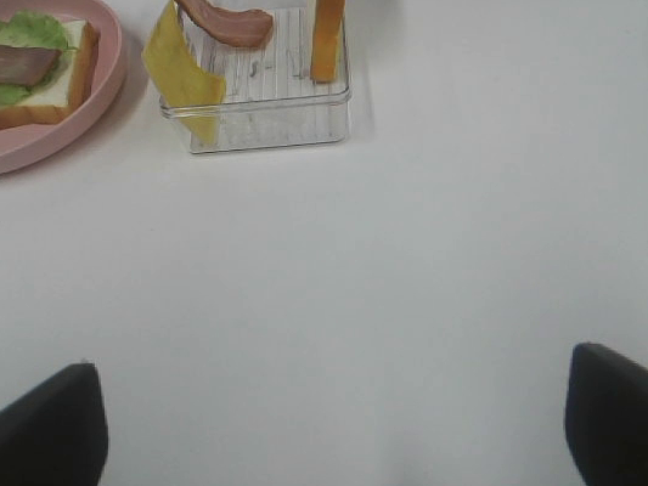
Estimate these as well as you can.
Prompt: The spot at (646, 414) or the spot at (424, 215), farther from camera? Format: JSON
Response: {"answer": "spot at (424, 215)"}

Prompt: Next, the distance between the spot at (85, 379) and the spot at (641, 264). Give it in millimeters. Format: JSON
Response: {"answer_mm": 346}

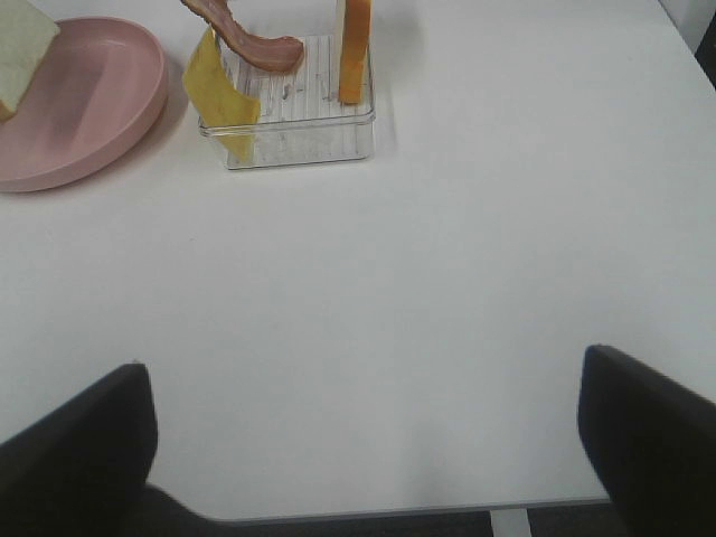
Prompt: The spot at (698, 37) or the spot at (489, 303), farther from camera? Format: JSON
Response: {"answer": "spot at (698, 37)"}

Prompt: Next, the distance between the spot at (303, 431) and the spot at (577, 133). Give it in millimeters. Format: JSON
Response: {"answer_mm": 307}

